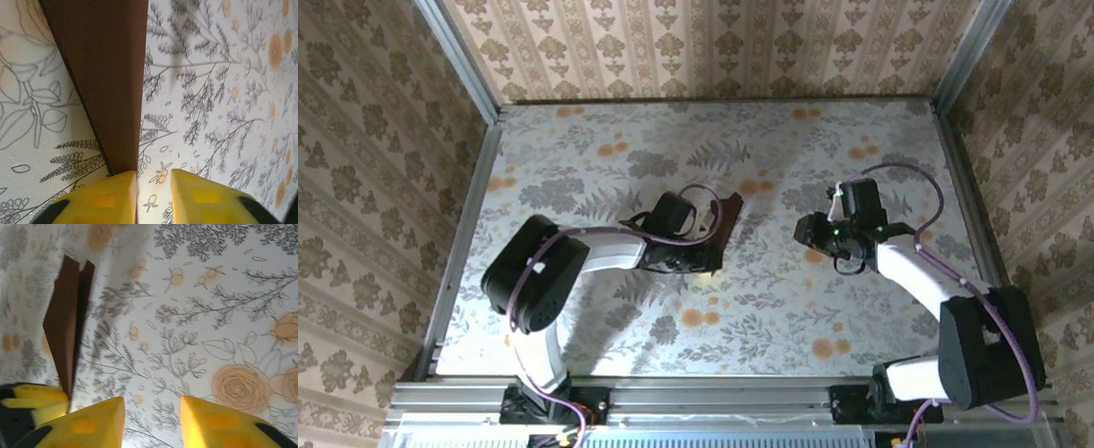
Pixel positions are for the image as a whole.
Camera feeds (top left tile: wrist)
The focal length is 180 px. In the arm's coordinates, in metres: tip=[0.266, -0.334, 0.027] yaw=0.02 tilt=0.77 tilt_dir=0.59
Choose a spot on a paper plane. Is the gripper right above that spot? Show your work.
Paper plane: at (107, 79)
Spot straight below the gripper: (142, 172)
Offset right in the image: about -0.022 m
Offset up in the image: about 0.049 m
Image right, in the arm's axes = (cos(yaw), sin(yaw)) = (cos(0.02), sin(0.02)) = (1.000, 0.020)
Image up, in the arm's axes = (-sin(yaw), cos(yaw)) = (-0.020, 1.000)
Move = offset right * image right + offset up * image up = -0.022 * (1.000, 0.020) + 0.049 * (-0.020, 1.000) = (-0.023, 0.049) m
Target = tip + move = (0.266, -0.334) + (-0.023, 0.049) = (0.243, -0.285) m
Length of the move = sqrt((-0.023)^2 + 0.049^2) = 0.054 m
Lined up (within 0.02 m)? 0.054 >= 0.02, so no
